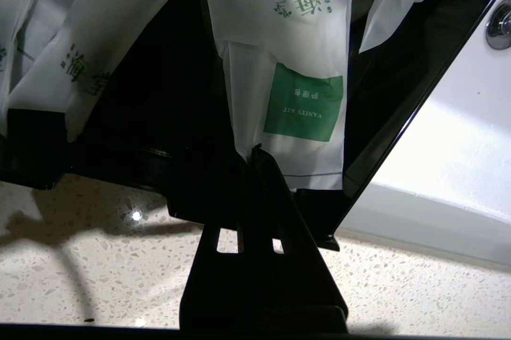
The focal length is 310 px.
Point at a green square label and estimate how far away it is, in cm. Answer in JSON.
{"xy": [293, 114], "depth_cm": 13.4}
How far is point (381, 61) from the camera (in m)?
0.141
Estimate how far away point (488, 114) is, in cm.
37.3
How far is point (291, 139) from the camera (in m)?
0.138
